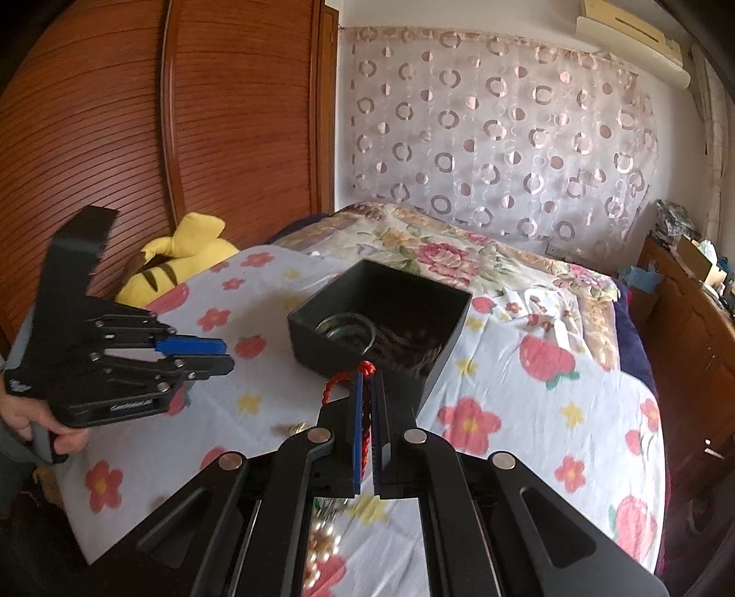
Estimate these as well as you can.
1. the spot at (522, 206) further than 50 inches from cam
yes
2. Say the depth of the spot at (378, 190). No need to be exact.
about 2.09 meters
